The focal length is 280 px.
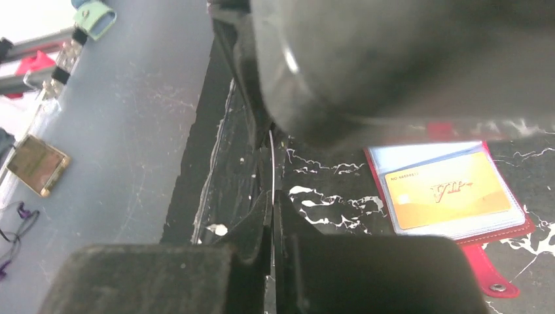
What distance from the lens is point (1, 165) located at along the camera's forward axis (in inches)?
24.65

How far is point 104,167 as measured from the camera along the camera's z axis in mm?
458

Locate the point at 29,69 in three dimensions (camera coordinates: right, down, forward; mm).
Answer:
(-583, -213, 658)

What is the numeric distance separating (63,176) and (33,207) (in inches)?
2.89

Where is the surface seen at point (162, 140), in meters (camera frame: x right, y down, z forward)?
(-0.175, -0.030, 0.430)

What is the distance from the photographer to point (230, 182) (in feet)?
1.18

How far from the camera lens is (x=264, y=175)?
0.35m

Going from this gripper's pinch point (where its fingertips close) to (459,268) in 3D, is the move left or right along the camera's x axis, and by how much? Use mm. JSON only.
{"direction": "right", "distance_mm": 22}

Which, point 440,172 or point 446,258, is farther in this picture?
point 440,172

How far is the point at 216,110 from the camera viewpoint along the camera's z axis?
410mm

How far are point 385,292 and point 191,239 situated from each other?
1.127 feet

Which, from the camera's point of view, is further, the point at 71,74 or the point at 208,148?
the point at 71,74

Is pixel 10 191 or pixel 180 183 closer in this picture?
pixel 180 183

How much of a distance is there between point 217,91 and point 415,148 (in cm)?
28.5

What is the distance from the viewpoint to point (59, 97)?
606 millimetres

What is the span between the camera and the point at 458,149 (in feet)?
0.85

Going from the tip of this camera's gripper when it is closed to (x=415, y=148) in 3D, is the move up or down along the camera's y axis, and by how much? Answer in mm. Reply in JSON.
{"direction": "up", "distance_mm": 30}

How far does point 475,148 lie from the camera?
0.829 feet

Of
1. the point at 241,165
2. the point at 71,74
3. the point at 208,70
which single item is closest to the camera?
the point at 241,165

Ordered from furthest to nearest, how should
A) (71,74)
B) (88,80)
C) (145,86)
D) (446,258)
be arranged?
(71,74)
(88,80)
(145,86)
(446,258)

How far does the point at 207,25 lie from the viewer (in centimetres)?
49.8

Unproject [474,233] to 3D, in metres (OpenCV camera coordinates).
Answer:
(0.163, 0.061, 0.232)

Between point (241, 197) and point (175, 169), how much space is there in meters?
0.12

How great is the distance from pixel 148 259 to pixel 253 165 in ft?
1.07

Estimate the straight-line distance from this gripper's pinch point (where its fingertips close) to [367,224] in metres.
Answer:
0.16

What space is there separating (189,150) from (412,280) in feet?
1.30

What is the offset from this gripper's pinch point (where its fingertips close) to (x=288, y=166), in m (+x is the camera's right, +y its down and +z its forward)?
(0.014, -0.011, 0.186)
